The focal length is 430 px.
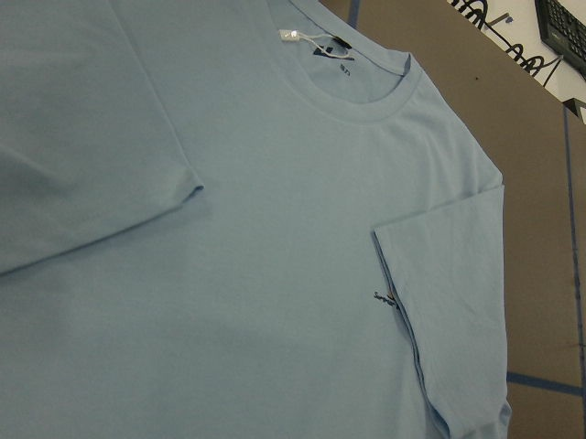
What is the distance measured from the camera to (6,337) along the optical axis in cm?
19.1

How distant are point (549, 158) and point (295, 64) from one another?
0.409 meters

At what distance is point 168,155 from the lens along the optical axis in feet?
0.834

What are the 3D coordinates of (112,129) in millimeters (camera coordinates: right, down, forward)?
(-102, -52, 239)

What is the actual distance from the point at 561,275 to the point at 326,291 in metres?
0.366

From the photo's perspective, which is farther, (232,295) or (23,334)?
(232,295)

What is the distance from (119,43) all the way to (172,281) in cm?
14.4

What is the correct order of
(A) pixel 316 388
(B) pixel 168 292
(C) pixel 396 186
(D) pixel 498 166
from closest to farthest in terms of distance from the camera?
(B) pixel 168 292, (A) pixel 316 388, (C) pixel 396 186, (D) pixel 498 166

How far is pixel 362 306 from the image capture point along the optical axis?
31.7 centimetres

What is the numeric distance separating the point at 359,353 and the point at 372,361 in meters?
0.014

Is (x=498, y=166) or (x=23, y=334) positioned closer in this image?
(x=23, y=334)

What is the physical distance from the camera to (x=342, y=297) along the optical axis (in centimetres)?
30.8

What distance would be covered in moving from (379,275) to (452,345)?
3.75 inches

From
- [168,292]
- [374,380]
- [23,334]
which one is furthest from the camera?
[374,380]

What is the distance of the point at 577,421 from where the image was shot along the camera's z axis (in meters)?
0.462

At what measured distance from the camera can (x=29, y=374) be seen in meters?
0.193

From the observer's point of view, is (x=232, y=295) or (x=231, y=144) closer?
(x=232, y=295)

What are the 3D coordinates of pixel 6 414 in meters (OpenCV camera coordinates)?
(-0.126, 0.085, 0.185)

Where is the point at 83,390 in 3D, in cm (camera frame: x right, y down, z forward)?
(-10.1, 8.1, 20.4)

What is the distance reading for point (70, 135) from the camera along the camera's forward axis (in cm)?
22.5

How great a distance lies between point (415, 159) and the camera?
391 mm

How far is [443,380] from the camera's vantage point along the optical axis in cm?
34.4

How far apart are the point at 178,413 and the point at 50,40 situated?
21.3cm
